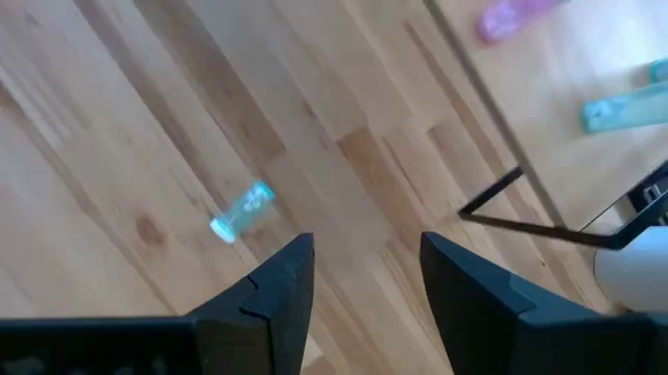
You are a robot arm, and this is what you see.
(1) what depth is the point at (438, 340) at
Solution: ~0.376 m
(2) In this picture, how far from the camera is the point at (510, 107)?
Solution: ~0.222 m
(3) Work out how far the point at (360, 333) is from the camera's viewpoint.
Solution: ~0.358 m
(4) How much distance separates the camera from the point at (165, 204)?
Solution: ~0.320 m
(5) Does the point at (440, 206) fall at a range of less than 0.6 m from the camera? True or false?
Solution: true
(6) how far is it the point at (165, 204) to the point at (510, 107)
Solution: ~0.303 m
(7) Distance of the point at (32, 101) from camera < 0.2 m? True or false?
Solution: false
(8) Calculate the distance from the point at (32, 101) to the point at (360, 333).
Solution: ~0.380 m
